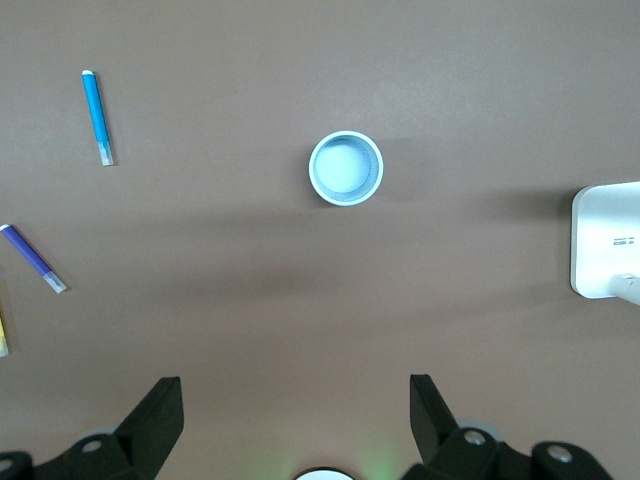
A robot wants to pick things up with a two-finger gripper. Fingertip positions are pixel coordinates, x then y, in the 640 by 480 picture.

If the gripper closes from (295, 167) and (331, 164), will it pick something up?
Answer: Yes

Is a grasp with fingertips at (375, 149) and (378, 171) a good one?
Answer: No

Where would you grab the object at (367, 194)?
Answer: [[366, 162], [387, 157]]

